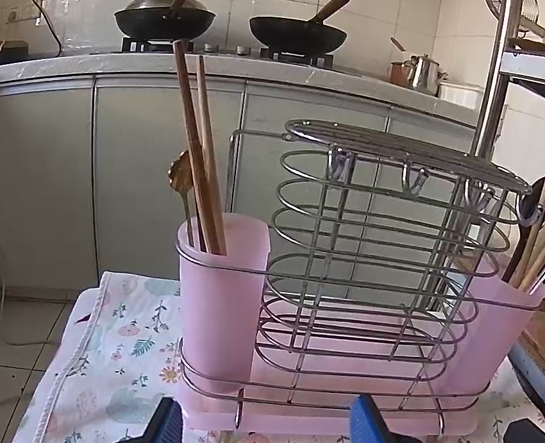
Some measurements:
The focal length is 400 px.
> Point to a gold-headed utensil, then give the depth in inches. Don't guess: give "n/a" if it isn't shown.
(x=179, y=177), 9.4 inches
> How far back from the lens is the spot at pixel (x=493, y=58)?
22.2 inches
